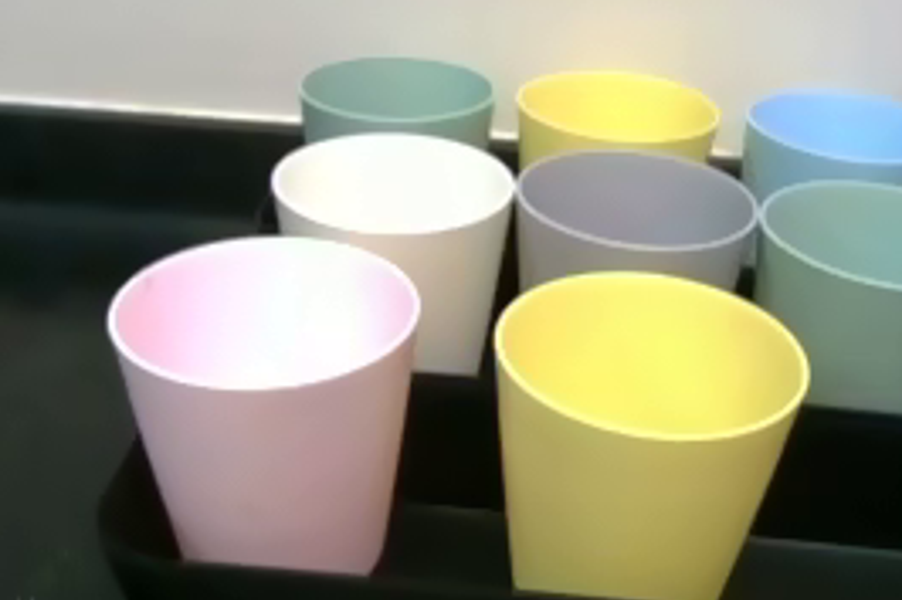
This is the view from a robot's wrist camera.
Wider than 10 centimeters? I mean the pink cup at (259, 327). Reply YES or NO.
NO.

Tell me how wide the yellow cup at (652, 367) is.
6.2 centimeters.

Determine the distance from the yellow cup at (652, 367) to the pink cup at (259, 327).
10.6 centimeters.

